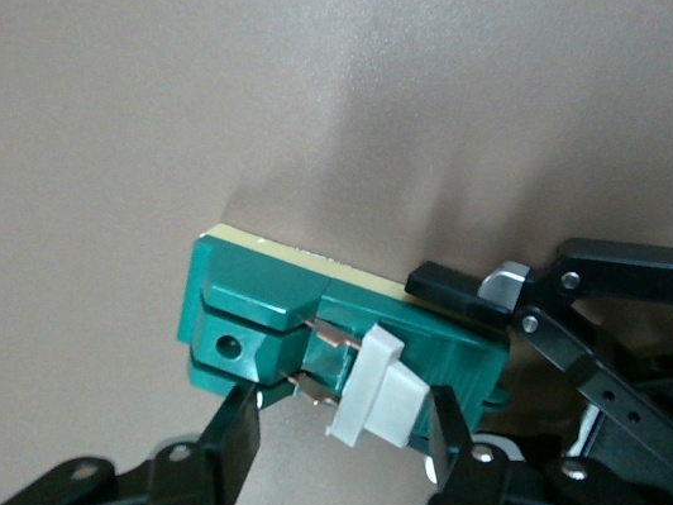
How far into the scene is the switch near <249, 303>, counting from the camera?
154 millimeters.
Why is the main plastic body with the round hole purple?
It isn't purple; it's green.
Figure out the depth difference between pixel <99, 31> and the closer pixel <237, 403>
37 millimeters.
need distance the switch near <249, 303> to pixel <237, 403>
30 millimeters.
Estimate depth: pixel <471, 0>.
158 millimeters.
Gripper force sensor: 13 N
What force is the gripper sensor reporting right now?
13 N
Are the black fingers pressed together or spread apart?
The black fingers are spread apart, with an object between them.
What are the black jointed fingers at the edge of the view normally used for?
Gripping and holding objects
